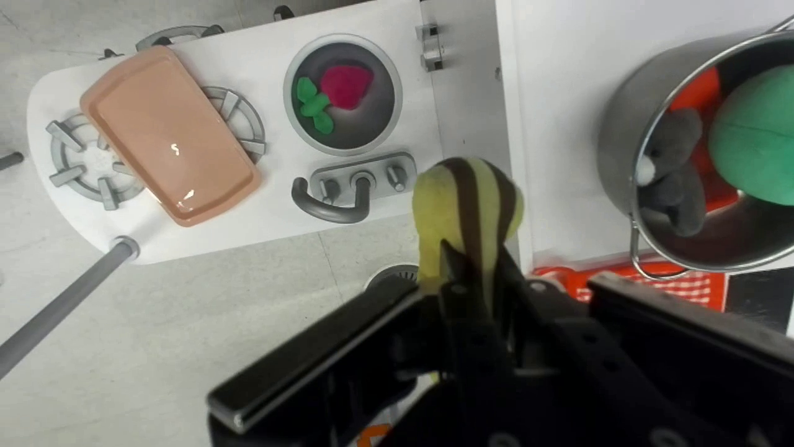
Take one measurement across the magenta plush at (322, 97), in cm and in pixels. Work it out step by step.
Real size ~ 10.1 cm
Edge pixels: (304, 116), (355, 66)
Size in pixels = sqrt((355 - 304)**2 + (116 - 66)**2) = 71 px
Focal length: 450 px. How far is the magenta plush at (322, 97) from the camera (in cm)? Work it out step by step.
Distance from the camera = focal length * real size / size in pixels = 450 * 10.1 / 71 = 64.0 cm
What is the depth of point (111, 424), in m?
1.512
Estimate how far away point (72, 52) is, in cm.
104.1
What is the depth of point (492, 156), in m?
0.322
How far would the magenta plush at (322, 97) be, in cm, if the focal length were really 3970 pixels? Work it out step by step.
Distance from the camera = focal length * real size / size in pixels = 3970 * 10.1 / 71 = 564.7 cm
